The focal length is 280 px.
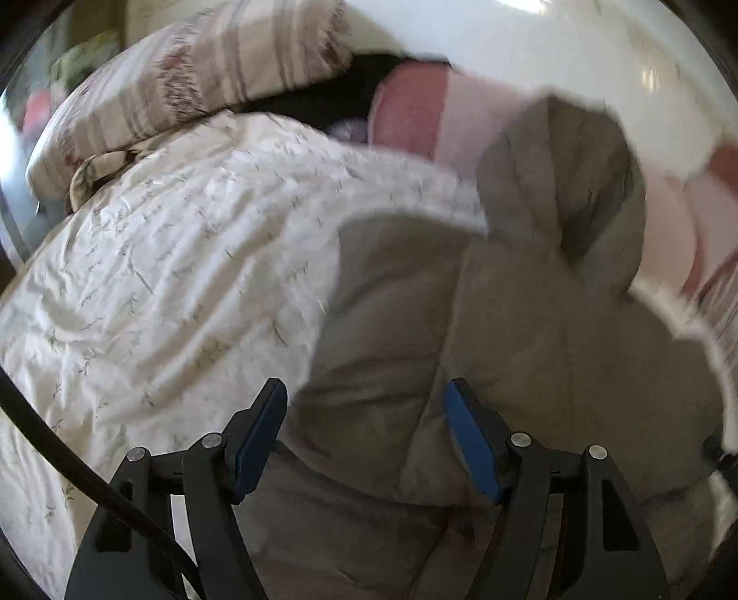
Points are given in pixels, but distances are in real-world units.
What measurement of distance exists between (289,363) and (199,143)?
391mm

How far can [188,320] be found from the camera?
0.604 ft

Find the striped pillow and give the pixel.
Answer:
(208, 79)

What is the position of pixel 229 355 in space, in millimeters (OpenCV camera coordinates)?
(-94, 32, 176)

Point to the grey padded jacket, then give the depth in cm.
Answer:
(508, 351), 12.2 cm

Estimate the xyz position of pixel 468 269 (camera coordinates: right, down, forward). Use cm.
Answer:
(5.8, -2.3, 15.5)

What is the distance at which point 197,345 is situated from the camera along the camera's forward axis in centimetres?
17.2

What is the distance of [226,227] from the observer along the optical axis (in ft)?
0.86

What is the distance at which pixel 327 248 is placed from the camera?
0.877 feet

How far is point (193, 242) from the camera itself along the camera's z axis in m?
0.24

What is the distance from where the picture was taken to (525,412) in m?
0.10

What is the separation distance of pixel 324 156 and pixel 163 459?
0.39 m

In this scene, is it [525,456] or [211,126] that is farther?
[211,126]

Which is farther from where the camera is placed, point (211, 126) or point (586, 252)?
point (211, 126)

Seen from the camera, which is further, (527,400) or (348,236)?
(348,236)

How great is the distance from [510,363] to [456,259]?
0.229 feet

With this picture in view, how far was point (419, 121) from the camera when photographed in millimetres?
340

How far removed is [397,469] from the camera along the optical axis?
10.3 centimetres

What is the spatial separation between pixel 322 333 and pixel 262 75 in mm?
424
